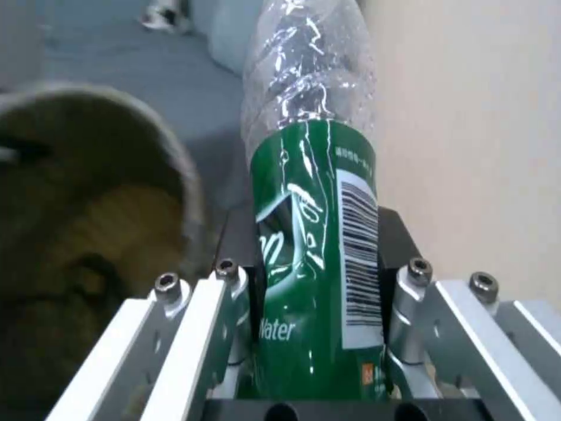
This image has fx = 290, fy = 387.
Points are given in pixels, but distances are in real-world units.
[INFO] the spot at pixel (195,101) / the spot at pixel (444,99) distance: 65.0 centimetres
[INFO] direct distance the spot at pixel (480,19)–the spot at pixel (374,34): 25.8 centimetres
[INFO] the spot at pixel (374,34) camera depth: 75.2 centimetres
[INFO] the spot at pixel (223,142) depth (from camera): 74.2 centimetres
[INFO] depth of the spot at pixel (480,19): 54.5 centimetres
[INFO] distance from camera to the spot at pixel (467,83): 59.2 centimetres
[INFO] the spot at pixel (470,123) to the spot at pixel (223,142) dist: 56.9 centimetres
